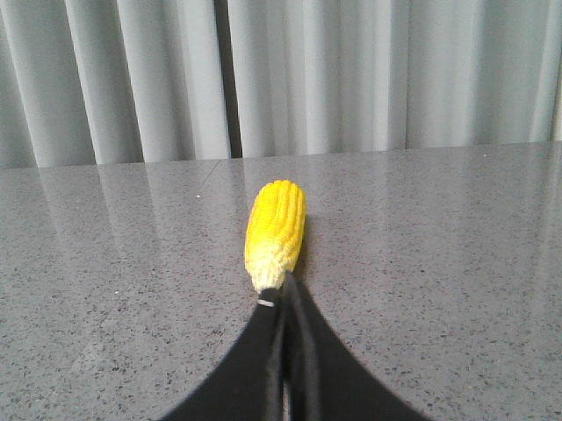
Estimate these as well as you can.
Along the approach vector, what's the offset from the TCP to the corn, in metres? No need to be exact. Number only. Answer: 0.21
